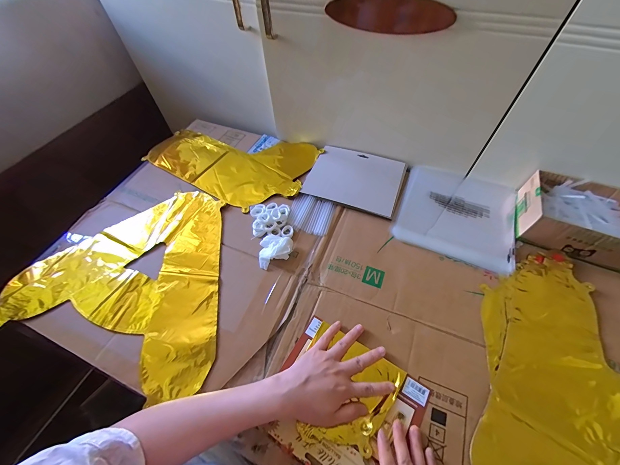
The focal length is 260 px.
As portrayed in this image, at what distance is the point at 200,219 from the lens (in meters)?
0.528

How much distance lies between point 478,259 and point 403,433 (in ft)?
1.015

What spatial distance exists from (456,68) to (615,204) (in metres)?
0.389

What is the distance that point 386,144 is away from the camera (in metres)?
0.655

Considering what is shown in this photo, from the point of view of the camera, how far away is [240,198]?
21.97 inches

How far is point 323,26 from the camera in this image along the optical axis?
50.8 centimetres

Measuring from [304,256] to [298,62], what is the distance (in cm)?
40.0

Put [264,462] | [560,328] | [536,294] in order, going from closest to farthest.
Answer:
[264,462]
[560,328]
[536,294]

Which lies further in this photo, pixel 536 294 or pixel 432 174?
pixel 432 174

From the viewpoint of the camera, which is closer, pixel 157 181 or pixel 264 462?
pixel 264 462

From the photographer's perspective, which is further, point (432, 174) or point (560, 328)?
point (432, 174)

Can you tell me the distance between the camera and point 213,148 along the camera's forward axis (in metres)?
0.659

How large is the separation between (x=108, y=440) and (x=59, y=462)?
0.119 ft

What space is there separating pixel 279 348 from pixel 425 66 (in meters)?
0.621

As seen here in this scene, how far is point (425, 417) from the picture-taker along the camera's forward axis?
0.347m

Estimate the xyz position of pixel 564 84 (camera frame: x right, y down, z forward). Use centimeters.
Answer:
(48.7, -28.3, 50.2)

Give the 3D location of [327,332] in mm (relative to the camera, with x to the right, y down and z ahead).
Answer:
(27, 152, 399)

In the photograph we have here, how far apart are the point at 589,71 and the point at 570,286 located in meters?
0.391

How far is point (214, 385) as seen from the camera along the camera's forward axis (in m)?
0.367

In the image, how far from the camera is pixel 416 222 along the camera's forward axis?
20.24 inches

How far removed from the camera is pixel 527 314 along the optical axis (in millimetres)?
411

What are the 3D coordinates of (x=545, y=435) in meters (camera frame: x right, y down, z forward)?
(0.296, 0.255, 0.330)

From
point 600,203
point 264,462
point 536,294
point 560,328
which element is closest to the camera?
point 264,462
